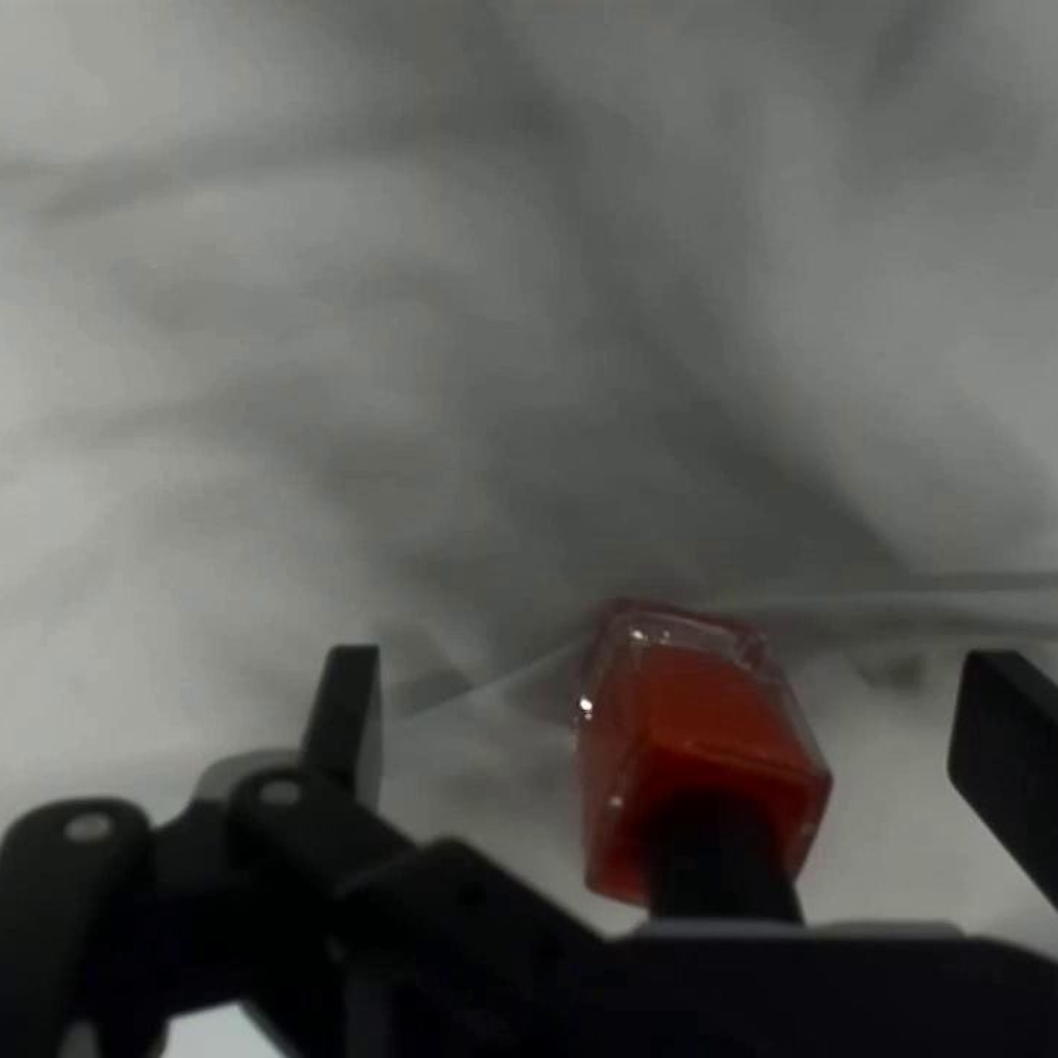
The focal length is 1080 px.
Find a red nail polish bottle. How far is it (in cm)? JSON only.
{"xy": [706, 735], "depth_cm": 14.2}
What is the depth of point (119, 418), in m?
0.17
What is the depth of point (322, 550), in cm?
17.7
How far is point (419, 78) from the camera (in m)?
0.15
